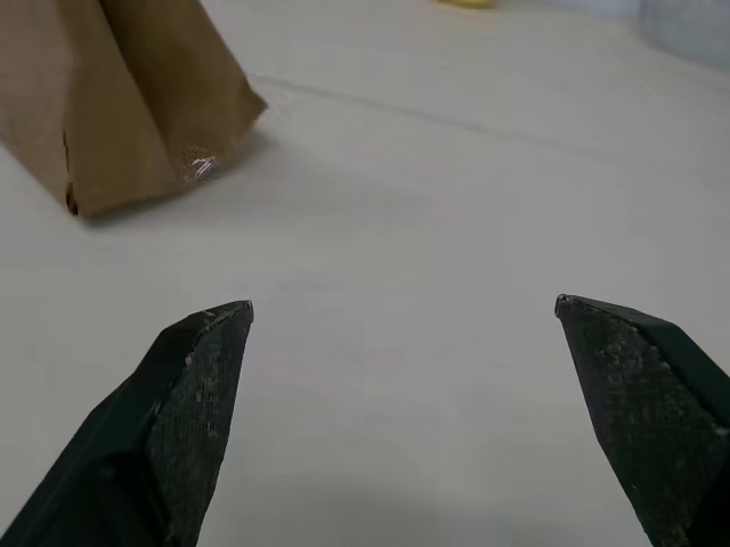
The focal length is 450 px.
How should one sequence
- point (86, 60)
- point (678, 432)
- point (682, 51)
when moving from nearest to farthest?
point (678, 432)
point (86, 60)
point (682, 51)

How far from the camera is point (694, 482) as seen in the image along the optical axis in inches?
2.41

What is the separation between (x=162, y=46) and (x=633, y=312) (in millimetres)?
186

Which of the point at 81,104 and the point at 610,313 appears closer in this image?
the point at 610,313

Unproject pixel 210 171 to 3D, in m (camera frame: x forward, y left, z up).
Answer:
(0.235, 0.079, 0.052)

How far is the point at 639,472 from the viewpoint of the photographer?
0.073m

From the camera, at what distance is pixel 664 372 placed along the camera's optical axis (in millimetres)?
68

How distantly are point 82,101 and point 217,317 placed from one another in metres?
0.128

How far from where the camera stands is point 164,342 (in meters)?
0.075

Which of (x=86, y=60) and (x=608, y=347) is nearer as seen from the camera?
(x=608, y=347)

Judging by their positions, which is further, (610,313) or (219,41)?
(219,41)

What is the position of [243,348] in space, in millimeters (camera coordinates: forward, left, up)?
(98, 26, -17)

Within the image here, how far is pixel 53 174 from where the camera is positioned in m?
0.183

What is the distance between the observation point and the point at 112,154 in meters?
0.180

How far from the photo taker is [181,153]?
206 mm

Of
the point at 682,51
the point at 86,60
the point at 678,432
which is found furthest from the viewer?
the point at 682,51

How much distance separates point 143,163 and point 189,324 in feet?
0.456

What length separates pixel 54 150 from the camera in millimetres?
176

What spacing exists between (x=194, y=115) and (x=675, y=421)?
0.670 ft

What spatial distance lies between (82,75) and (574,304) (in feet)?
0.578

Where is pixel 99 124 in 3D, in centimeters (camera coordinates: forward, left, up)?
(17.1, 10.1, 5.6)

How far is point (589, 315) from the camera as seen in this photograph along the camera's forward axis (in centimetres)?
9.1

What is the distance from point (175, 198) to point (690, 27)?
1.797 feet
